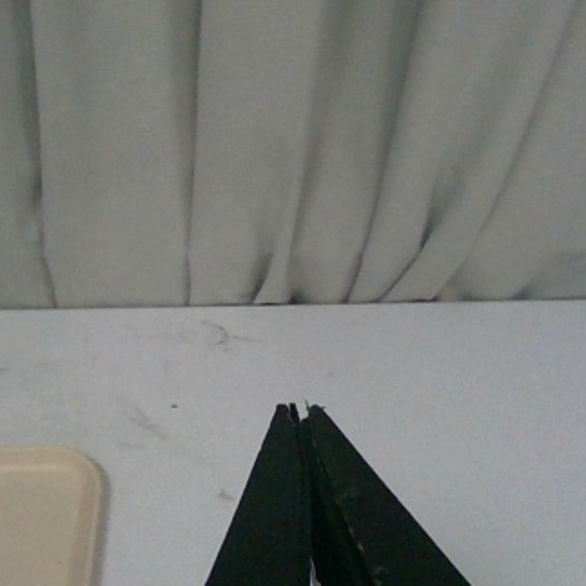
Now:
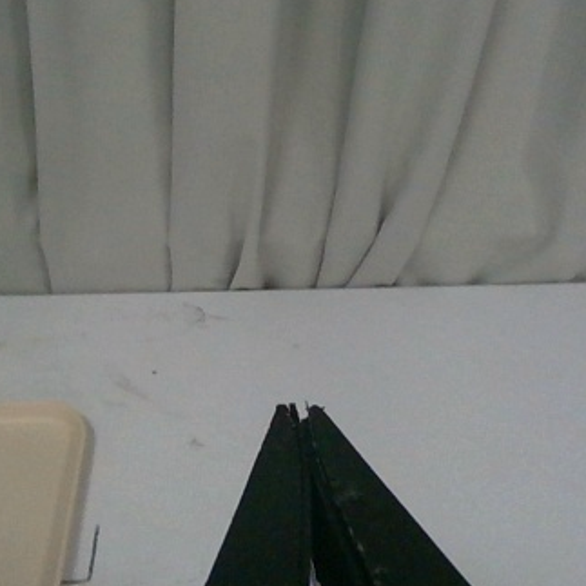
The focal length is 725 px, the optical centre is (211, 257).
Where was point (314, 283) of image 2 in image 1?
[347, 298]
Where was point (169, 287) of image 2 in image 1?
[187, 302]
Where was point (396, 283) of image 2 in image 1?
[436, 298]
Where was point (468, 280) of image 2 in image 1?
[516, 295]
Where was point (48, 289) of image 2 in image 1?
[53, 303]
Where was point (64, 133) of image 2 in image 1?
[73, 137]
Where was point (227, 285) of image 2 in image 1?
[251, 300]
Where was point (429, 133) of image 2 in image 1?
[488, 140]
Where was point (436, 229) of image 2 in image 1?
[486, 242]
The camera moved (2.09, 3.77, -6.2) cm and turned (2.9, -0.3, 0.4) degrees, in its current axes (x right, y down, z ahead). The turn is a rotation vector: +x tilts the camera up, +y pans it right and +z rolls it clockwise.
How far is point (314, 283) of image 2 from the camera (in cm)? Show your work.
Match in image 1: (347, 298)
Lens distortion: small
Corrected for the turn = (347, 298) rotated by (-2.9, 0.3, -0.4) degrees = (352, 334)
Shift in y = 334 − 283 = 51 px
Pixels from centre = 334 − 257 = 77 px
Depth = (focal length × move down − pixels from centre × move ahead) / shift = (725 × 3.77 − 77 × (-6.2)) / 51 = (2733.25 − (-477.4)) / 51 = 3210.65 / 51 = 63.0 cm
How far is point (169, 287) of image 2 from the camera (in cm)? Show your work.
Match in image 1: (187, 302)
Lens distortion: small
Corrected for the turn = (187, 302) rotated by (-2.9, 0.3, -0.4) degrees = (191, 339)
Shift in y = 339 − 287 = 52 px
Pixels from centre = 339 − 257 = 82 px
Depth = (focal length × move down − pixels from centre × move ahead) / shift = (725 × 3.77 − 82 × (-6.2)) / 52 = (2733.25 − (-508.4)) / 52 = 3241.65 / 52 = 62.3 cm
